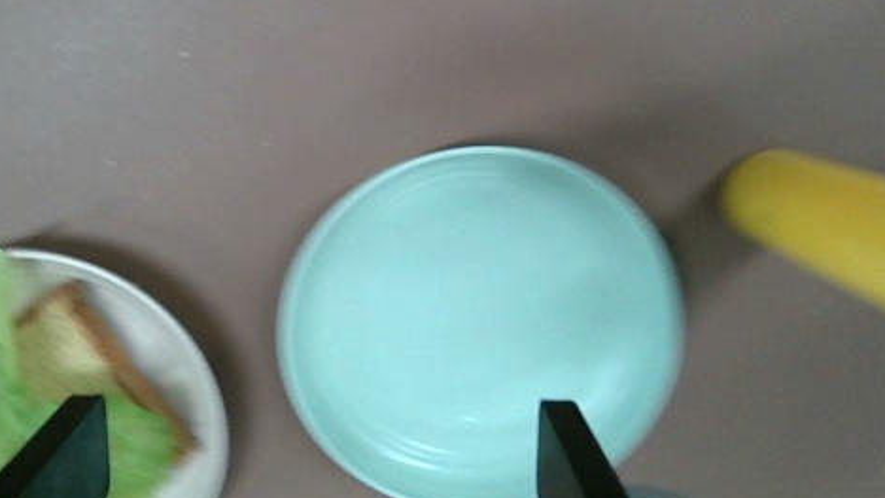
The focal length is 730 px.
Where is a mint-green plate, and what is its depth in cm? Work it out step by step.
Pixel: (481, 283)
Opposite edges: (304, 421), (656, 233)
Size in pixels = sqrt((656 - 304)**2 + (421 - 233)**2) = 399 px
Real size ~ 20.1 cm
Distance = focal length * real size / size in pixels = 730 * 20.1 / 399 = 36.8 cm
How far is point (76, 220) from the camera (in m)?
0.386
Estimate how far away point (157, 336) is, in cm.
38.7
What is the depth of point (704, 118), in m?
0.369
